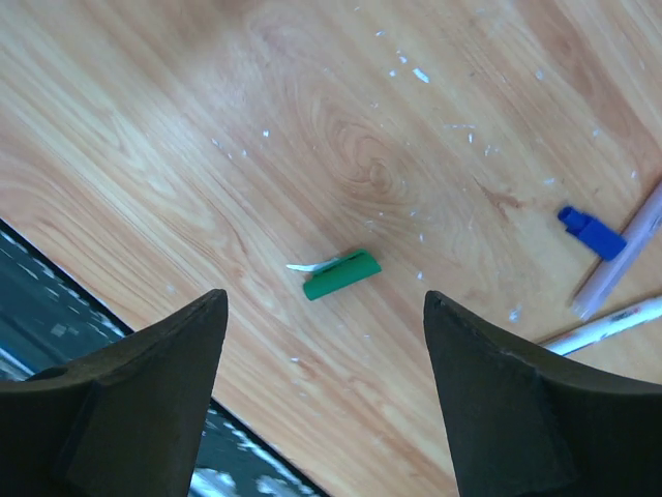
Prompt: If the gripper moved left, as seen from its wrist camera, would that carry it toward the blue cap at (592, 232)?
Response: no

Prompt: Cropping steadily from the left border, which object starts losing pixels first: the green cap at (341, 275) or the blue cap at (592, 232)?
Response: the green cap

